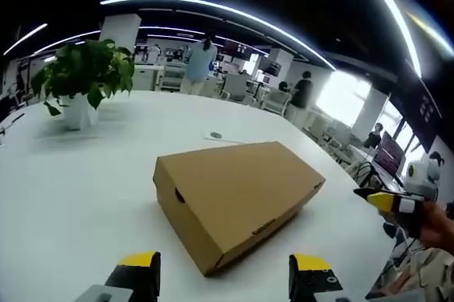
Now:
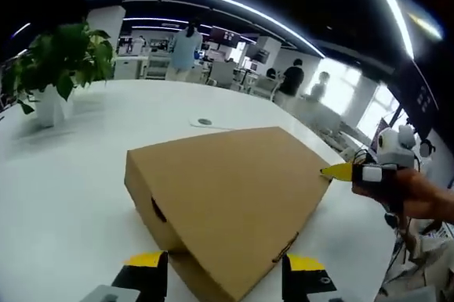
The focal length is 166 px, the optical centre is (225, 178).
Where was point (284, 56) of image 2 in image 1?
[296, 69]
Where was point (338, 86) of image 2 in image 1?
[348, 98]
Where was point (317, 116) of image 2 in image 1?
[327, 130]
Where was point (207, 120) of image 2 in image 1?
[218, 133]
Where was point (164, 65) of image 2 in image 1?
[179, 75]
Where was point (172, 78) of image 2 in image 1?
[187, 90]
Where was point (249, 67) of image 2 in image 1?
[262, 80]
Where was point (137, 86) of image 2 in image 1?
[156, 98]
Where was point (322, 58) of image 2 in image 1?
[333, 70]
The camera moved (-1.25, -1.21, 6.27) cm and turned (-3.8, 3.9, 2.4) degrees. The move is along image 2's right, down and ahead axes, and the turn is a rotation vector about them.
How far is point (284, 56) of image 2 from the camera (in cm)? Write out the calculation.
Match in image 1: (296, 69)
Lens distortion: too large to triangulate
Estimated depth ~ 417.8 cm
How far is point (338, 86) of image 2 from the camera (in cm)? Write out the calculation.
Match in image 1: (348, 98)
Lens distortion: too large to triangulate
Estimated depth ~ 312.6 cm
